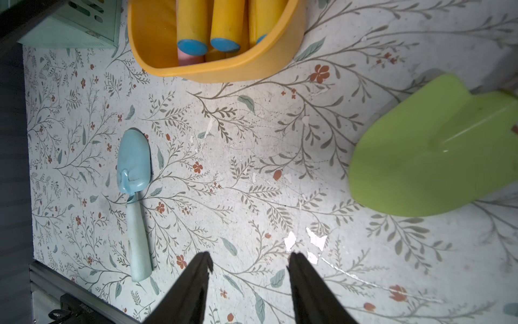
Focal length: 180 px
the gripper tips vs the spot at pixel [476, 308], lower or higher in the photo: Higher.
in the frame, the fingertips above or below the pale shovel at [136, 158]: Below.
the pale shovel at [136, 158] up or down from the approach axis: Down.
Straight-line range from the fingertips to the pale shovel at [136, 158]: 9 inches.
